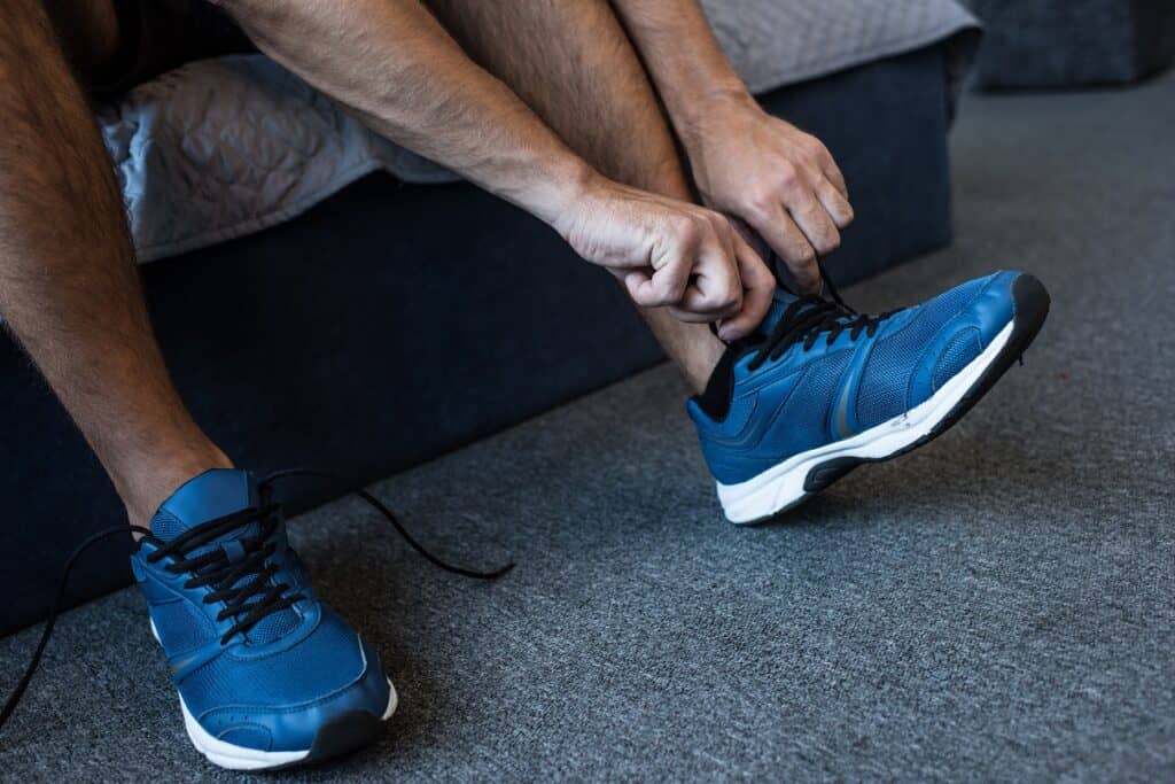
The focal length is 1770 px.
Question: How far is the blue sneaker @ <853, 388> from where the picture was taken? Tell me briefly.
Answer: Relative to the camera, the blue sneaker @ <853, 388> sits at a depth of 129.5 centimeters.

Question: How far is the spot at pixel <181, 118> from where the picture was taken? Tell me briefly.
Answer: Relative to the camera, the spot at pixel <181, 118> sits at a depth of 149.0 centimeters.

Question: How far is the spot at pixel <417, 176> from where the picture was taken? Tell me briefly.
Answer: Relative to the camera, the spot at pixel <417, 176> sits at a depth of 158.6 centimeters.

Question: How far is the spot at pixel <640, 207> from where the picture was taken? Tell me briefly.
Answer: Relative to the camera, the spot at pixel <640, 207> sits at a depth of 127.2 centimeters.

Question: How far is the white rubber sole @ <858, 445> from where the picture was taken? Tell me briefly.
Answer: Relative to the camera, the white rubber sole @ <858, 445> sits at a depth of 130.7 centimeters.

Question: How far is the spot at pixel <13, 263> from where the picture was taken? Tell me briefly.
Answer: Relative to the camera, the spot at pixel <13, 263> sits at a depth of 121.9 centimeters.

